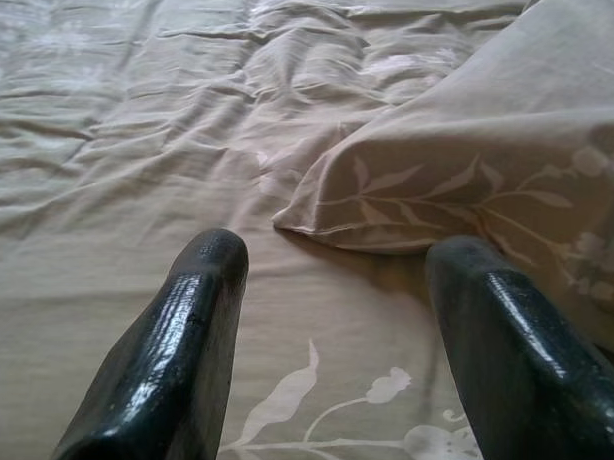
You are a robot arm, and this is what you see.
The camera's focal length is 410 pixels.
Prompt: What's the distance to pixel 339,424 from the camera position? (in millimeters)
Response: approximately 234 mm

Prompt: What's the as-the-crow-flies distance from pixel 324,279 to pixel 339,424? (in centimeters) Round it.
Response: approximately 10 cm

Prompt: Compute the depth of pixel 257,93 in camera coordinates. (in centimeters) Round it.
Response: approximately 44 cm

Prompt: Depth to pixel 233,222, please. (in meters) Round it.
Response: approximately 0.33 m

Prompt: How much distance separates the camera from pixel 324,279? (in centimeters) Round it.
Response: approximately 30 cm

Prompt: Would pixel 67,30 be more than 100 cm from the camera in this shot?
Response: no

